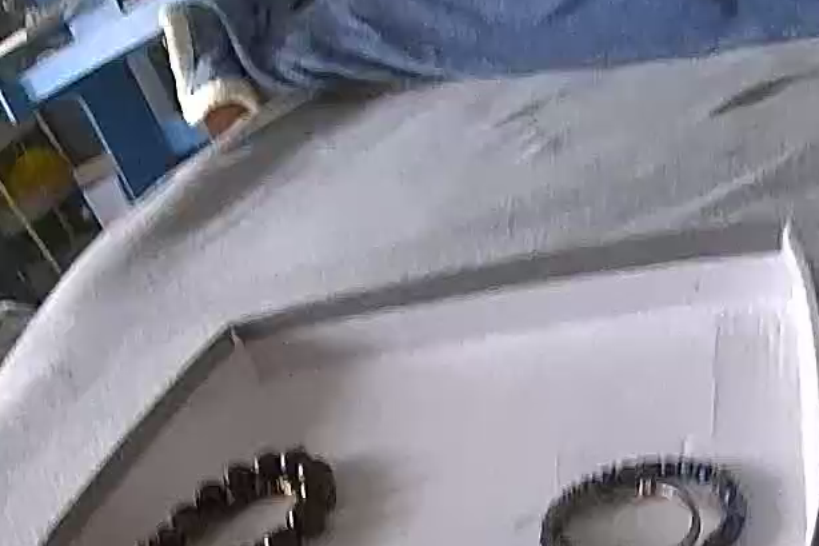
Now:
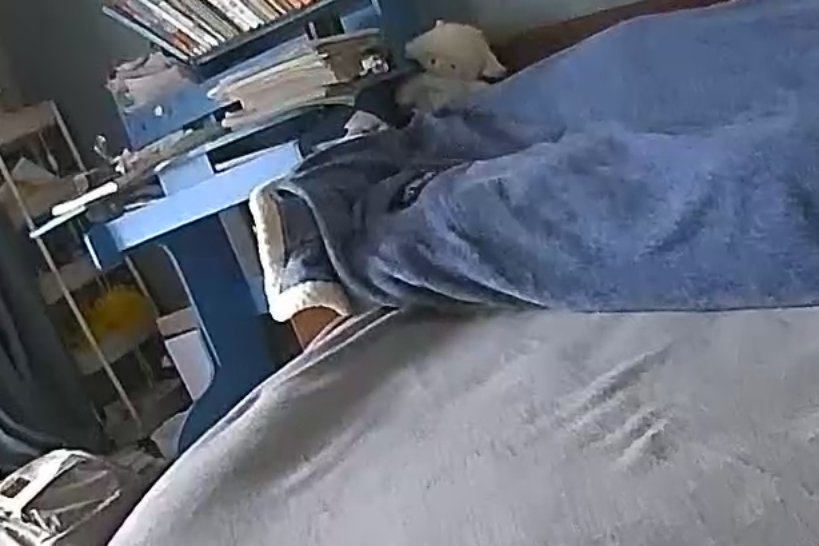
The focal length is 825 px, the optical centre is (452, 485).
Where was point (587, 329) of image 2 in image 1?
[489, 88]
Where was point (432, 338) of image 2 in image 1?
[339, 113]
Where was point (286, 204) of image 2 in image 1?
[193, 14]
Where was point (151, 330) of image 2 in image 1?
[68, 185]
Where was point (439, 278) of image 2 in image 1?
[343, 60]
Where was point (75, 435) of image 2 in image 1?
[1, 292]
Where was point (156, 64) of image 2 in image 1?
out of view
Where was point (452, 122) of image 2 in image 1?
out of view
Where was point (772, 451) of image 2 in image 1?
[663, 132]
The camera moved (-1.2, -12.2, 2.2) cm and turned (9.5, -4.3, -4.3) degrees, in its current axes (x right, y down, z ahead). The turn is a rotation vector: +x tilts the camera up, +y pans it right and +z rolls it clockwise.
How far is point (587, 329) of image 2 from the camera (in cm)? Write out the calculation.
In image 1: (489, 88)
Lens distortion: too large to triangulate
Depth by eye ≈ 87.9 cm
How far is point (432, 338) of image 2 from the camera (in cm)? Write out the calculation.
In image 1: (339, 113)
Lens distortion: too large to triangulate
Depth by eye ≈ 99.0 cm
